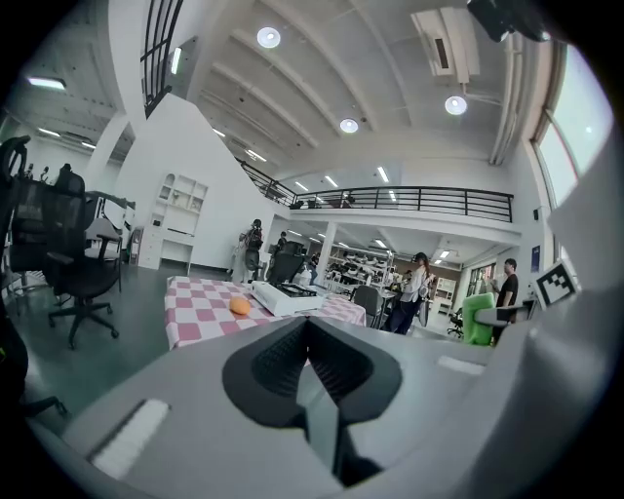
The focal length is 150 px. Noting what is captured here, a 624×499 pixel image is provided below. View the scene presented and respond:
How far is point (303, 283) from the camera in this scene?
126.2 cm

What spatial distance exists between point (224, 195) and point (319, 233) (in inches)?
192.13

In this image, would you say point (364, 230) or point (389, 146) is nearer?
point (389, 146)

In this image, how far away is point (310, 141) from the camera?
5989mm

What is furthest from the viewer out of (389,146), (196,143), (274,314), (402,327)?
(389,146)

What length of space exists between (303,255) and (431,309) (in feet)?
26.20

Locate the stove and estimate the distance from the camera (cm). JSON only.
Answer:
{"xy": [284, 294], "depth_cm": 68.7}

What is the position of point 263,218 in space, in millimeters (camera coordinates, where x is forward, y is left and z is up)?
(4106, 1270, 817)

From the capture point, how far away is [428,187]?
3.20m

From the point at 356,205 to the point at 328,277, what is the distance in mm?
3044

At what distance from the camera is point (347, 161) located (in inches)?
213.20

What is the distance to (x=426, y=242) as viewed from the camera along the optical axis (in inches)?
195.84

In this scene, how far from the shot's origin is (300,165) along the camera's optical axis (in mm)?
7092

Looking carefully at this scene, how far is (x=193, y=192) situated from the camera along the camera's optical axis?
256.6 centimetres

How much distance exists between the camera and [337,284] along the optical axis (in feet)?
17.16

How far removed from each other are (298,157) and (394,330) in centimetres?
834.6

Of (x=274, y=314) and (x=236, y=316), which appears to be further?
(x=274, y=314)

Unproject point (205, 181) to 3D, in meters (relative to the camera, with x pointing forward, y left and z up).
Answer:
(2.735, 2.291, 1.464)
